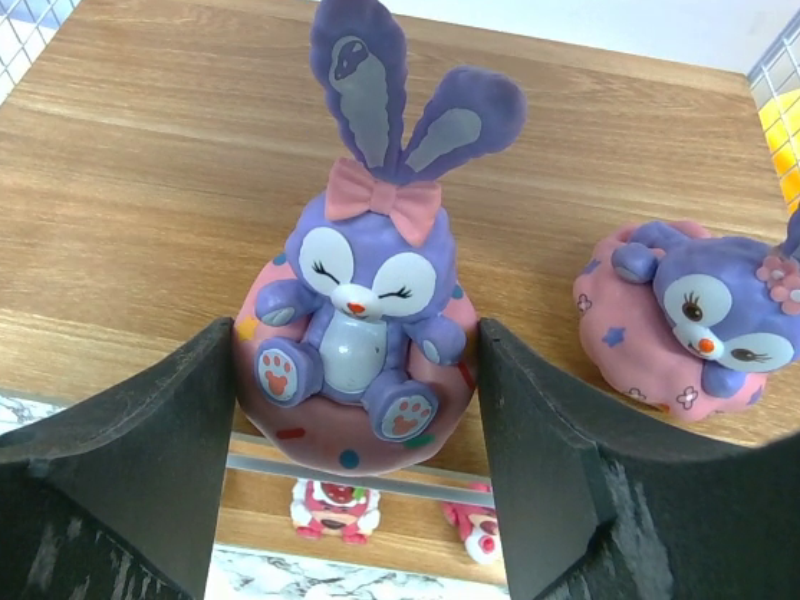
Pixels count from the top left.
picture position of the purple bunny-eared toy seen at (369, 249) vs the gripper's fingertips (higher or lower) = higher
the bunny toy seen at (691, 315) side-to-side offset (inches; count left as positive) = -3.0
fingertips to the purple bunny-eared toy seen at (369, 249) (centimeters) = 4.1
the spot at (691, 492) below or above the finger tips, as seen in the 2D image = below
